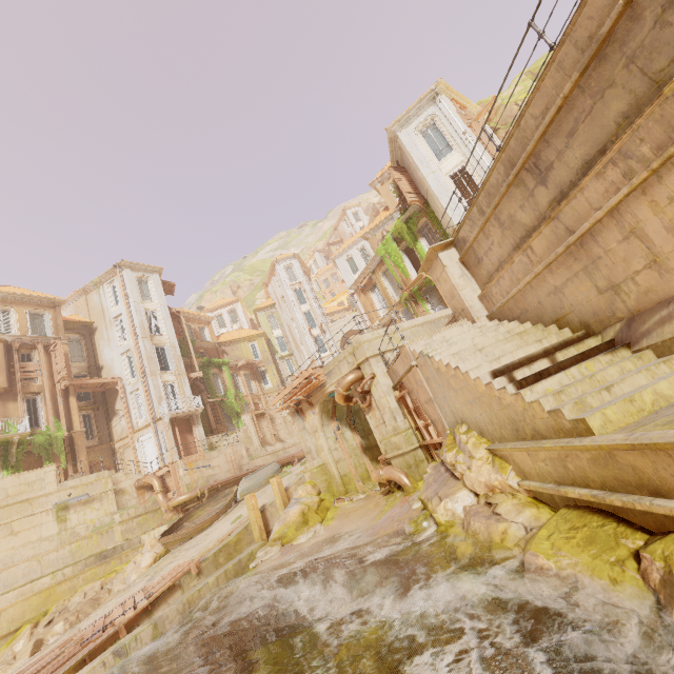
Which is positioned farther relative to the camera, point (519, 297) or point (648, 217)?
point (519, 297)

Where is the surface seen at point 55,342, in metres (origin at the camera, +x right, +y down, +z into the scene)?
(-22.69, 0.47, 27.14)

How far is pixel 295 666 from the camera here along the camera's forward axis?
6031 mm

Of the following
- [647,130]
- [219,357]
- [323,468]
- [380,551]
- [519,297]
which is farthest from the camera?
[219,357]

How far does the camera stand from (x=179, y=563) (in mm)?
13266

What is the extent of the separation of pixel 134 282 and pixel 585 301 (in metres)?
36.2

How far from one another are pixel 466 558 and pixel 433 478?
352 cm

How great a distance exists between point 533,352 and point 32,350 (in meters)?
35.1

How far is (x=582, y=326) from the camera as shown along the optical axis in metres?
7.35

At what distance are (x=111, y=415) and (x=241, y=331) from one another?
20568 mm

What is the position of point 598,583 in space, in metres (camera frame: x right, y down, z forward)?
(3.17, 2.99, 4.09)

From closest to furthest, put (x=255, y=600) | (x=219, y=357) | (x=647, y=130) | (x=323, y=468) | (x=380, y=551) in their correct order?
(x=647, y=130) → (x=380, y=551) → (x=255, y=600) → (x=323, y=468) → (x=219, y=357)

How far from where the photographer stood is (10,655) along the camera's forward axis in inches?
548

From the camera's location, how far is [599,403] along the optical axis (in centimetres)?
504

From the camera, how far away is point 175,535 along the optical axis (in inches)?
672

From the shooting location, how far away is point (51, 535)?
18438 mm

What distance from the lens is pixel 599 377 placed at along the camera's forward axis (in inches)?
218

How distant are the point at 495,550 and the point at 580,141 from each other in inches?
295

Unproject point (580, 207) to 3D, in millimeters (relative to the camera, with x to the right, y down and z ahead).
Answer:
(4623, -2446, 6391)

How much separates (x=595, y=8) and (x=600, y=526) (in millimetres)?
7640

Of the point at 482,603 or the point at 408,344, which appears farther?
the point at 408,344

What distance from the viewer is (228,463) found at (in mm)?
24203

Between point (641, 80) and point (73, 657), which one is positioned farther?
point (73, 657)
